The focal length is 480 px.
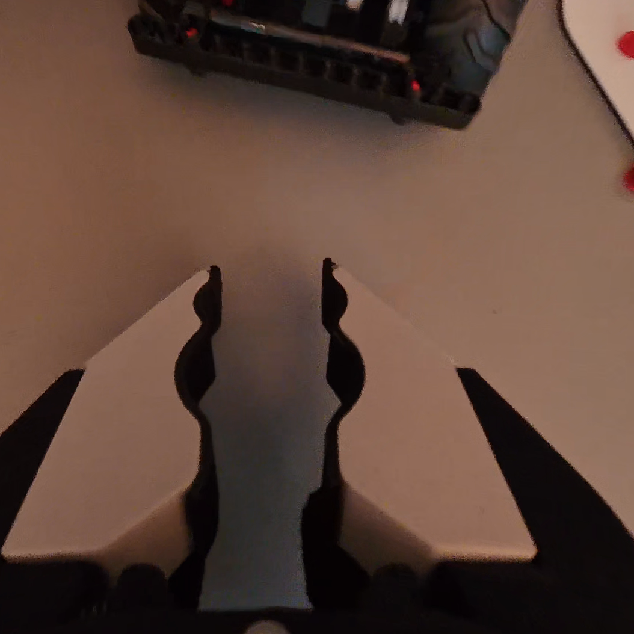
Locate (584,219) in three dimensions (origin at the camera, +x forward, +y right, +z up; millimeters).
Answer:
(187, 96, 36)

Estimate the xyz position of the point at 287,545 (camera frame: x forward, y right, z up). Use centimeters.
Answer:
(15.2, -1.0, -7.2)

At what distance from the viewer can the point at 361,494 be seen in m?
0.071

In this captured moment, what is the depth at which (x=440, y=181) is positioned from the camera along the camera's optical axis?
18.4 cm

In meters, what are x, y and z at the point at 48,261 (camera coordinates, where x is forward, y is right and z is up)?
(0.160, -0.094, 0.019)

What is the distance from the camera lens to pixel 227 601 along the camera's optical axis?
0.481 feet

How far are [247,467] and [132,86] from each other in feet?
0.476

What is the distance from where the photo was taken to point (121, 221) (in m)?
0.167

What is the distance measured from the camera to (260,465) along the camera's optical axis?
6.14 inches

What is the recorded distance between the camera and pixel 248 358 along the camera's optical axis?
163 mm

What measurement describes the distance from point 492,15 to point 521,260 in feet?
0.262

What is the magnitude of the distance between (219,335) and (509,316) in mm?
101

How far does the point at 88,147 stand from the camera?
17.0cm

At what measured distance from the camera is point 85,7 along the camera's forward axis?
0.181 meters

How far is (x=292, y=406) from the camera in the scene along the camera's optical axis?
16.1cm
